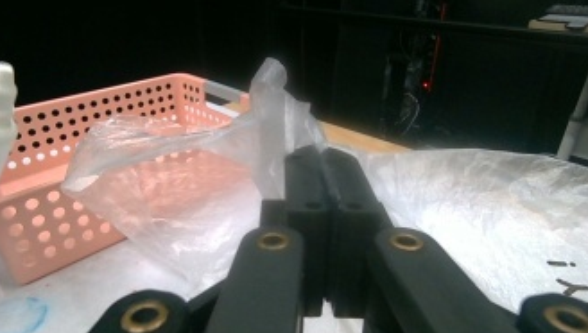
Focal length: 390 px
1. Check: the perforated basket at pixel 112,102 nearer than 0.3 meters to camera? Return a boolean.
False
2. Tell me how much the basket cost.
Can't tell from the photo.
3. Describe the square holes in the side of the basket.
The holes are round, not square.
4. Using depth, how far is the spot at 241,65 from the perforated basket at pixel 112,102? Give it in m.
About 1.149 meters
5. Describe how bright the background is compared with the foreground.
The background is much darker.
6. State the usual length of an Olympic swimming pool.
An Olympic swimming pool is 50 metres long.
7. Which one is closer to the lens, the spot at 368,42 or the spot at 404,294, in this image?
The spot at 404,294
